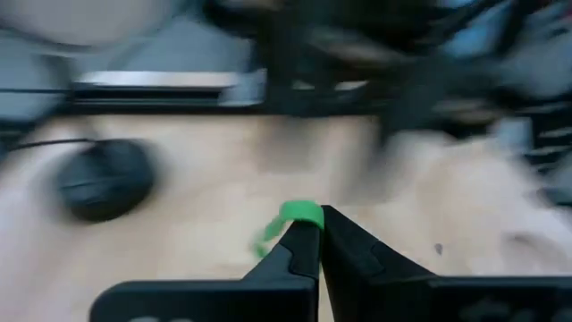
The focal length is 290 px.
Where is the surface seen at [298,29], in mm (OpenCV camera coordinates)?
(4, -63, 134)

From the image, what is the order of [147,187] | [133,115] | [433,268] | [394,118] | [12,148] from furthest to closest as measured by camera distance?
[133,115], [12,148], [147,187], [433,268], [394,118]

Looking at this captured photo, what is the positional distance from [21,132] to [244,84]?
0.350 meters

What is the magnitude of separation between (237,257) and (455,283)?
10.95 inches

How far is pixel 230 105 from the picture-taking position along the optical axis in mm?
489

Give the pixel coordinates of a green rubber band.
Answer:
(299, 215)

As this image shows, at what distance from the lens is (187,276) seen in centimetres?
27.2

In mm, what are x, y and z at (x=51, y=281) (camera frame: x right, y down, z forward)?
(-216, 107, 261)

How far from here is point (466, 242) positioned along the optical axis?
318mm

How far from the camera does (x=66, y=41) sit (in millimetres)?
196

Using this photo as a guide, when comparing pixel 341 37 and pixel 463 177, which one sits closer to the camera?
pixel 341 37

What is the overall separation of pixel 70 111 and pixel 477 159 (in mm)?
665

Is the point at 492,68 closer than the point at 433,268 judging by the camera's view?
Yes

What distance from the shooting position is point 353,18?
148 millimetres

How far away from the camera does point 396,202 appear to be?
14.16 inches

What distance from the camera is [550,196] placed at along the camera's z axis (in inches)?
14.66

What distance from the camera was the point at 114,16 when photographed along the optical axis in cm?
20.4

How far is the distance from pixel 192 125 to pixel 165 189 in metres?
0.147
